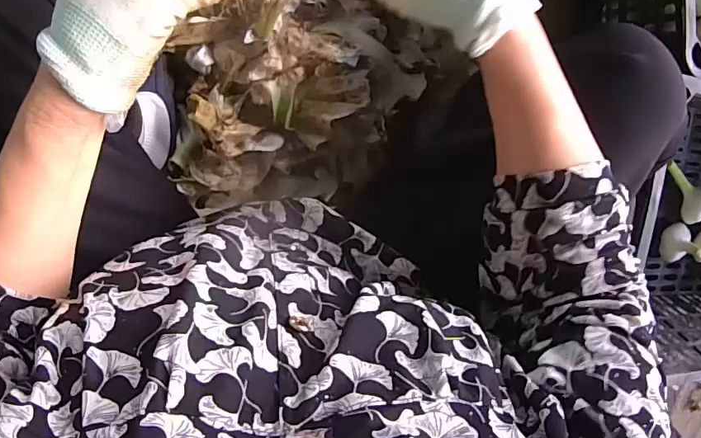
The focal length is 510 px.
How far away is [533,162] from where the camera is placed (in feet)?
0.923

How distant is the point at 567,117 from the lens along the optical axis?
10.81 inches

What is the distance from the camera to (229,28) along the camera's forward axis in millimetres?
534

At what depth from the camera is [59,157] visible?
227 millimetres

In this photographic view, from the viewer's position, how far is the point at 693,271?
61.9 centimetres

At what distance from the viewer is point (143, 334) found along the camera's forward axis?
8.31 inches

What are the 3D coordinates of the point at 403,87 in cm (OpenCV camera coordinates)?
(6.5, -15.6, 59.4)

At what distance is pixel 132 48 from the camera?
0.657 feet

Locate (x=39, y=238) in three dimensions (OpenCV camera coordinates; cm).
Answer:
(-16.9, 1.4, 24.3)

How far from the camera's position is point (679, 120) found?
31.5 centimetres

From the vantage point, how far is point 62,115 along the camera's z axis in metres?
0.209

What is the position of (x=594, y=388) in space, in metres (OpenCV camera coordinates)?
(0.130, 0.091, 0.237)
